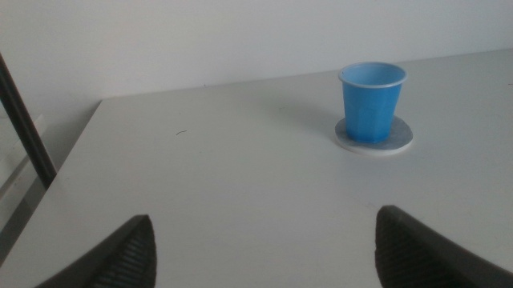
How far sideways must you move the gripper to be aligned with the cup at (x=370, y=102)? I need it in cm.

right: 12.2 cm

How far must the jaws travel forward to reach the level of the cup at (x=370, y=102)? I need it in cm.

29.0 cm

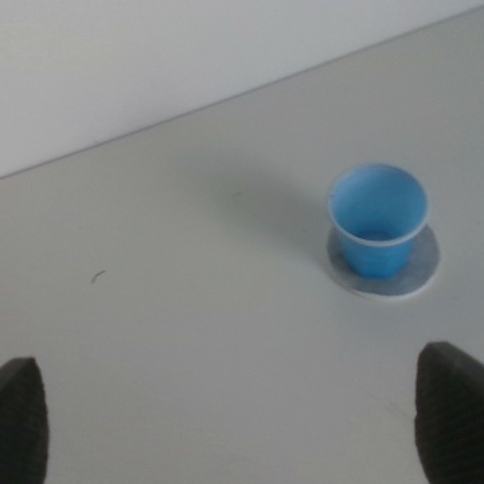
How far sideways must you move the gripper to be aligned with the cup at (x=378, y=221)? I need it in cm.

right: 12.7 cm

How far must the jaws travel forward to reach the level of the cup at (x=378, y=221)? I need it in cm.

36.4 cm

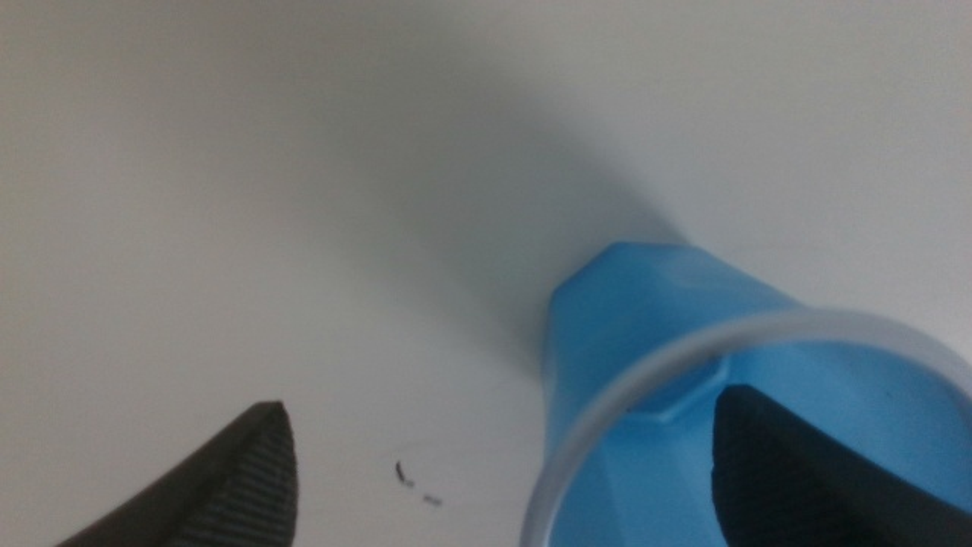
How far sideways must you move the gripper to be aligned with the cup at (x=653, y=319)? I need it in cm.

right: 3.7 cm

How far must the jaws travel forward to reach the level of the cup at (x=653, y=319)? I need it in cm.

5.3 cm

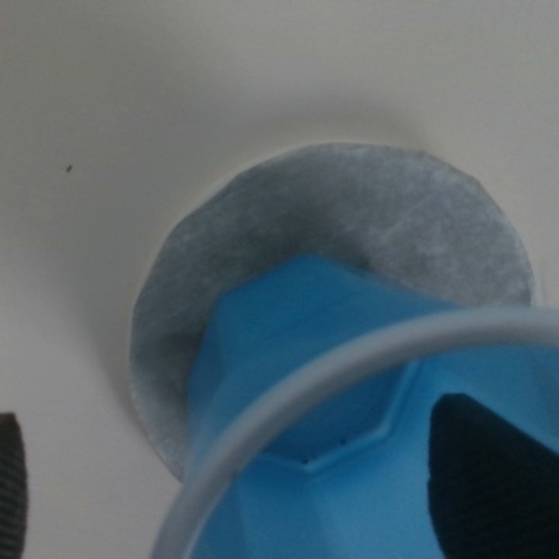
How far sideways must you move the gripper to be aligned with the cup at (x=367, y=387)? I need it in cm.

right: 3.0 cm

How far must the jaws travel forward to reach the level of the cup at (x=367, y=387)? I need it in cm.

3.3 cm

